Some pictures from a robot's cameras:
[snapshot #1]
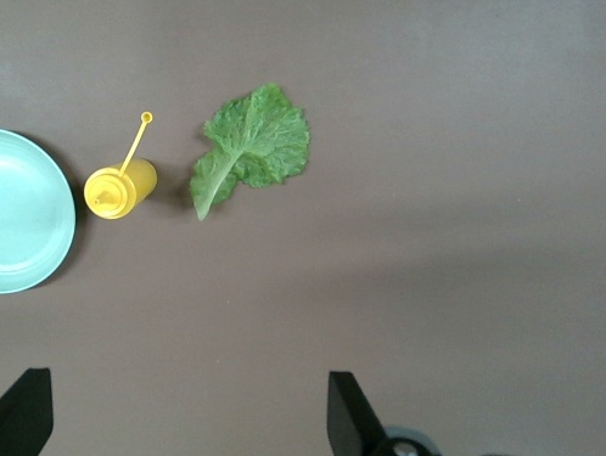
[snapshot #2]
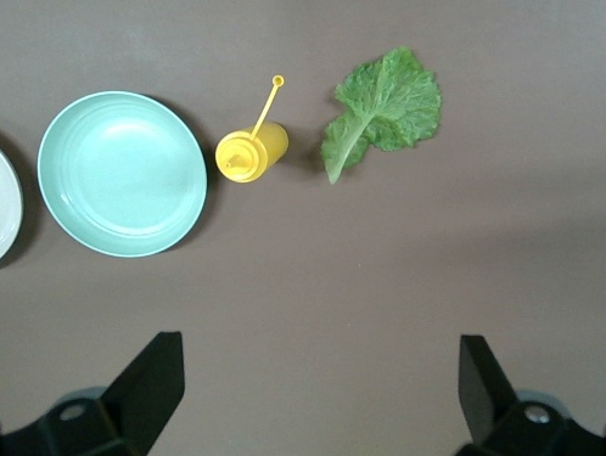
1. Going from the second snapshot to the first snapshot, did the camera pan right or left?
right
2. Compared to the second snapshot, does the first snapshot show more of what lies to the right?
yes
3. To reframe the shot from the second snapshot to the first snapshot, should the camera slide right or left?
right
